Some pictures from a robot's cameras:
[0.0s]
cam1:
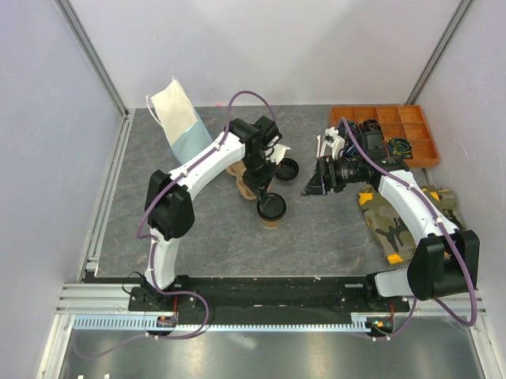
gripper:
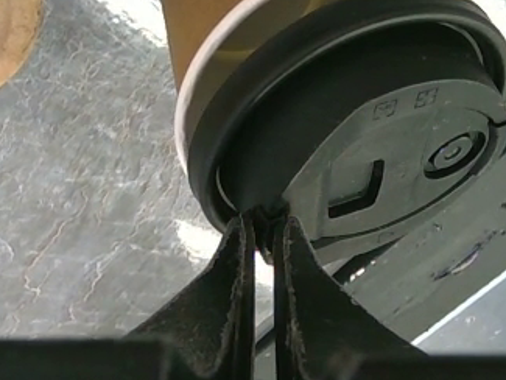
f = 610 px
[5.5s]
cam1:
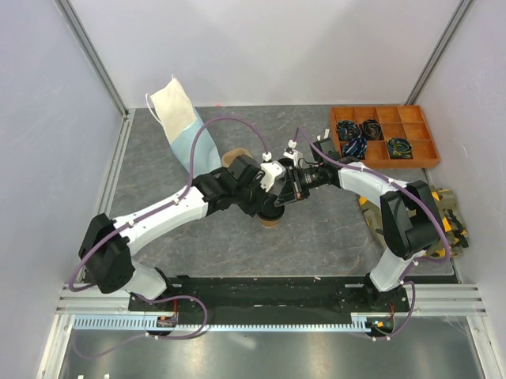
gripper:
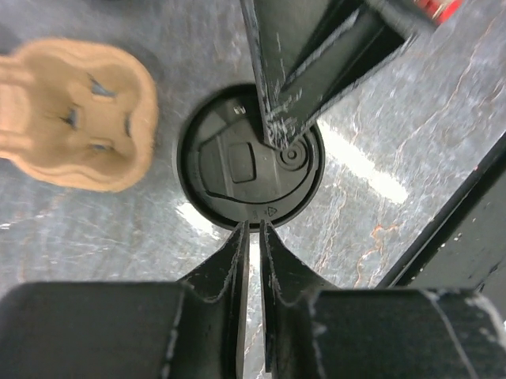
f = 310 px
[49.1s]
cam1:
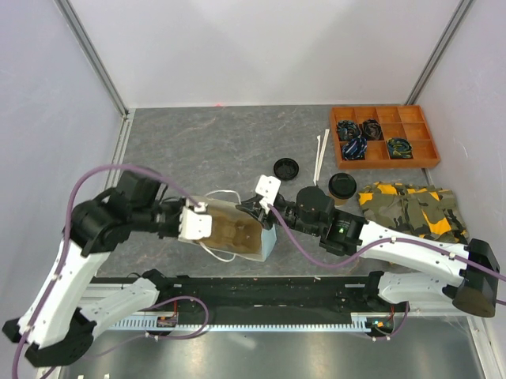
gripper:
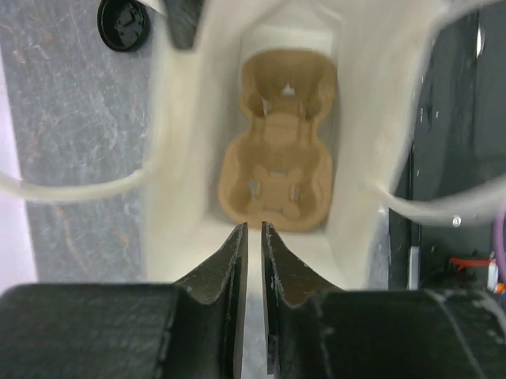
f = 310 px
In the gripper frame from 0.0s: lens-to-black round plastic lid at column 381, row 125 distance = 13.2 centimetres
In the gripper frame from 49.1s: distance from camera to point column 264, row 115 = 34.4 centimetres
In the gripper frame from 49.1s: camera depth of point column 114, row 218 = 55.6 centimetres
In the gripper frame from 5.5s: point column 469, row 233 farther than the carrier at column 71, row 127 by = 5.0 centimetres
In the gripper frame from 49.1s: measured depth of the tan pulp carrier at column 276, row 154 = 33.0 centimetres
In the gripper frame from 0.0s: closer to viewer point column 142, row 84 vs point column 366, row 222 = point column 366, row 222
